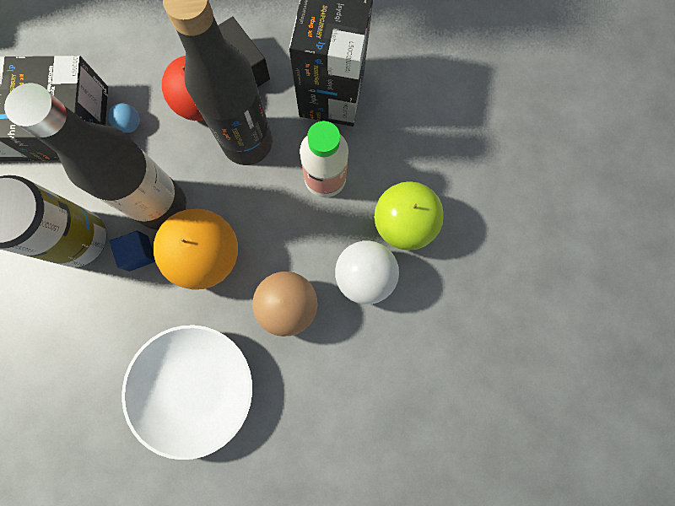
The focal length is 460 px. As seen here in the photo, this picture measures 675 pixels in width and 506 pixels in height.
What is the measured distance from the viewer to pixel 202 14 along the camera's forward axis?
0.311m

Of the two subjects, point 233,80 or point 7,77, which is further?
point 7,77

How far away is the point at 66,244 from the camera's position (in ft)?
1.457

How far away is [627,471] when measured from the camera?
47.9 cm

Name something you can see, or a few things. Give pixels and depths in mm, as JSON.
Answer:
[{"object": "bowl", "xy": [186, 392], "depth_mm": 483}, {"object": "ball", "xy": [284, 304], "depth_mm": 439}, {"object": "bottle", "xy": [98, 158], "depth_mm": 355}]

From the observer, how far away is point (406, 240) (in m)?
0.466

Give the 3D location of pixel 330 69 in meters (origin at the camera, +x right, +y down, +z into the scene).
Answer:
(-0.007, -0.174, 0.433)

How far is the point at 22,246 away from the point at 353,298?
0.995 ft

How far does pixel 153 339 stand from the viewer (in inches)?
18.35

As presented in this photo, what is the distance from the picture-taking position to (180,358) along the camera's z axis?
19.26 inches

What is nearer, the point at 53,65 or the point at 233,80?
the point at 233,80

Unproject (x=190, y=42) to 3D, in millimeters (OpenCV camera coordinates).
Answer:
(-107, -154, 333)

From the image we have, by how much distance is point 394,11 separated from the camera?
570 mm

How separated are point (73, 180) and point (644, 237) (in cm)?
58.9

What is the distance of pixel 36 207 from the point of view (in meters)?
0.396

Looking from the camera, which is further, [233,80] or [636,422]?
[636,422]

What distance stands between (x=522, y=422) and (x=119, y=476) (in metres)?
0.426

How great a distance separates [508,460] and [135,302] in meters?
0.435
